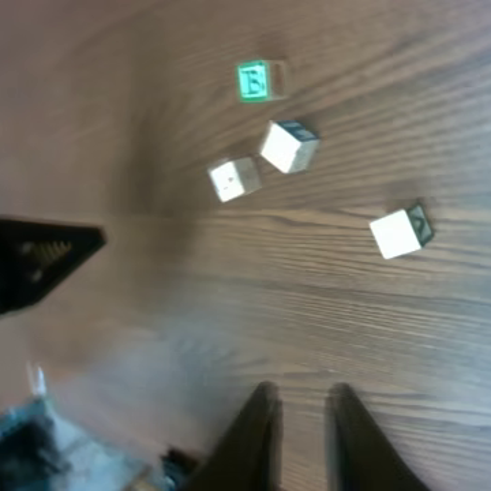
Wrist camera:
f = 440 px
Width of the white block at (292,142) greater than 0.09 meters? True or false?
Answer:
False.
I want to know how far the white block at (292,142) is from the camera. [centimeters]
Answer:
34.6
